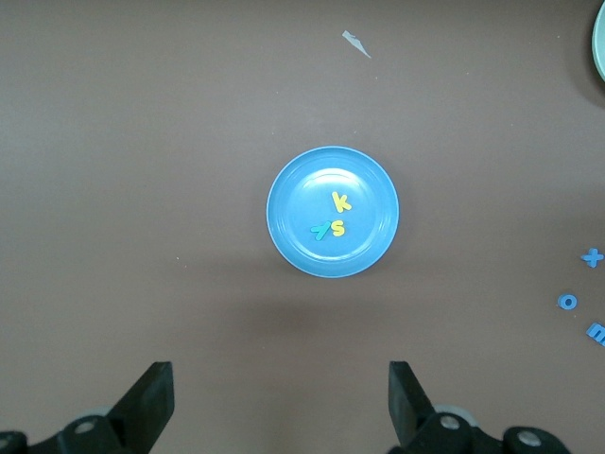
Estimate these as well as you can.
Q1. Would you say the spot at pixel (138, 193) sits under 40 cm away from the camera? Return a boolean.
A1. false

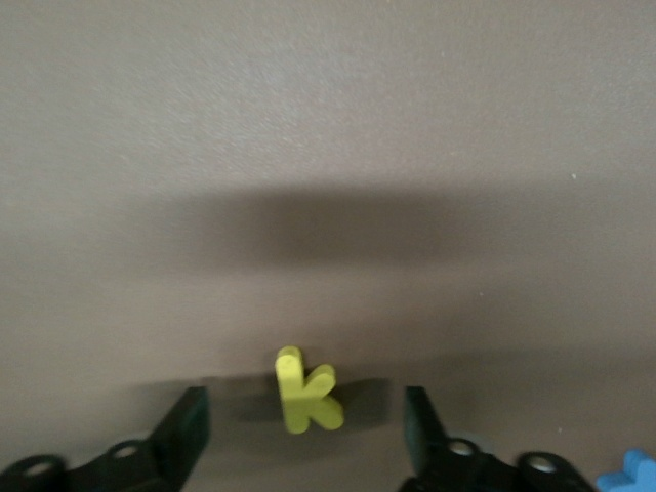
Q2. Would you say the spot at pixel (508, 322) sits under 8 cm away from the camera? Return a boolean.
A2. false

